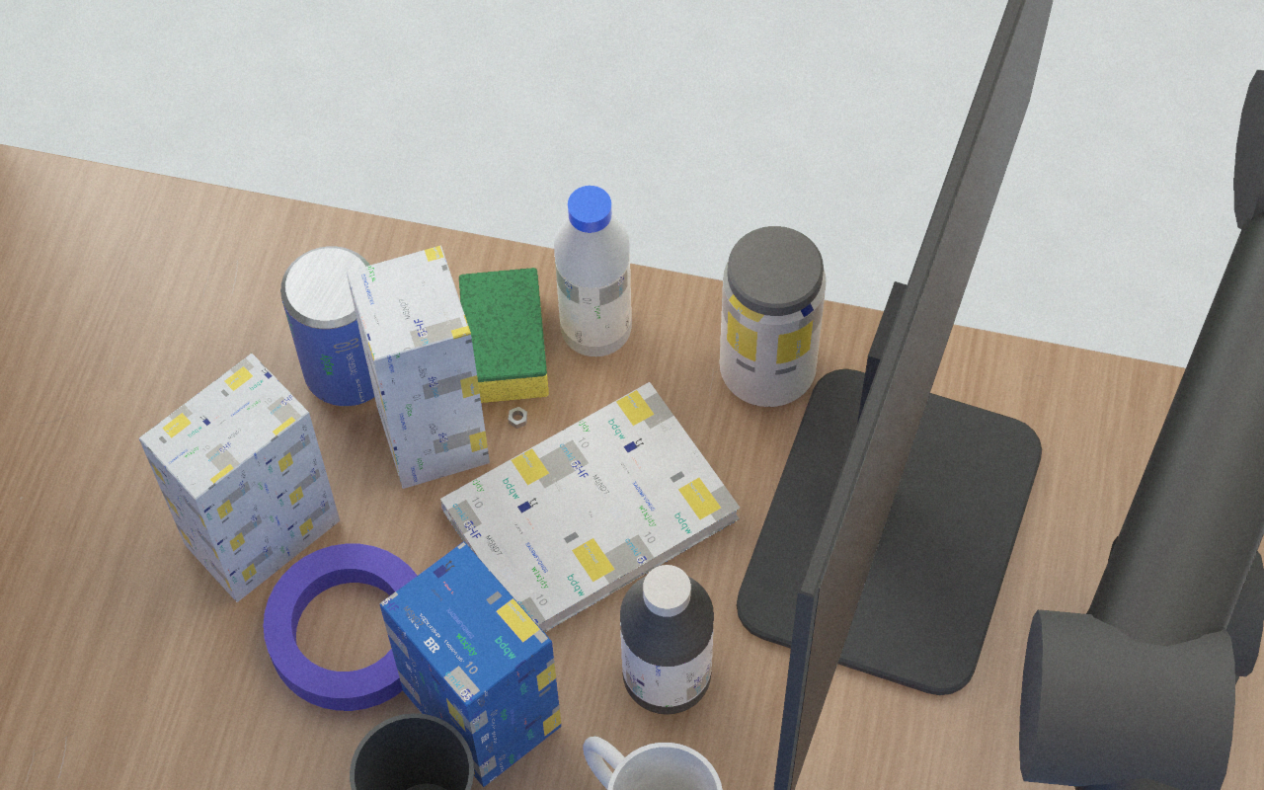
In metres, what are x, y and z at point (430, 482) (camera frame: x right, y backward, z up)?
(-0.144, -1.685, -0.062)

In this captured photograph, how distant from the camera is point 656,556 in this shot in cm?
163.4

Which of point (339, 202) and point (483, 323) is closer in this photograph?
point (483, 323)

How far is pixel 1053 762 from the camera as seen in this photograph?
1.106 m

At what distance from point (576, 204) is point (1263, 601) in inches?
20.43

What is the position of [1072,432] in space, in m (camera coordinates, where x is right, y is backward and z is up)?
(0.317, -1.697, -0.027)

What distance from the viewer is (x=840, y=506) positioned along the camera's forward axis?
1126mm

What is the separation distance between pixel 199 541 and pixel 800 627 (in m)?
0.588

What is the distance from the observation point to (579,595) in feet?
5.317

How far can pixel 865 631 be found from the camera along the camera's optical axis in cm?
161.6

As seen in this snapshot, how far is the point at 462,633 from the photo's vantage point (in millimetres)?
1465

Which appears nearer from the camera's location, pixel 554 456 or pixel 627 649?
pixel 627 649

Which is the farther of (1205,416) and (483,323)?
(483,323)

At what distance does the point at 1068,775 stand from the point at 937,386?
2.072 feet

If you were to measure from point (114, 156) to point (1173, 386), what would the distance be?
56.18 inches

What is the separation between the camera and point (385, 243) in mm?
1780

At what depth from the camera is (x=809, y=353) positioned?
165.6 cm
